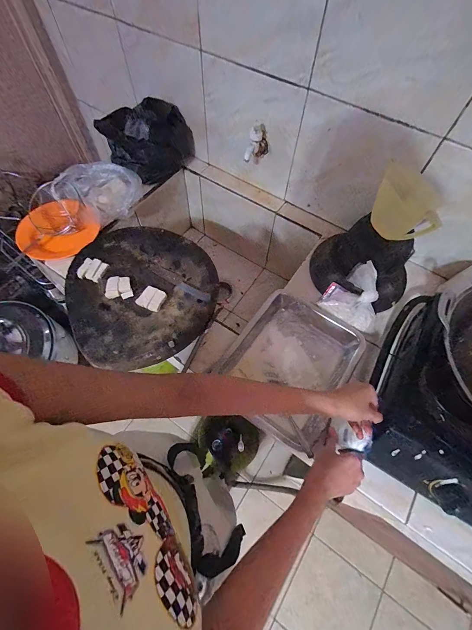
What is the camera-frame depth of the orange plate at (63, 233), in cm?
77.0
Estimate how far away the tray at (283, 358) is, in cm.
62.2
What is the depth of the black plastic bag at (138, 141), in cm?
84.5
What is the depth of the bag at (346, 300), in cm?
61.2
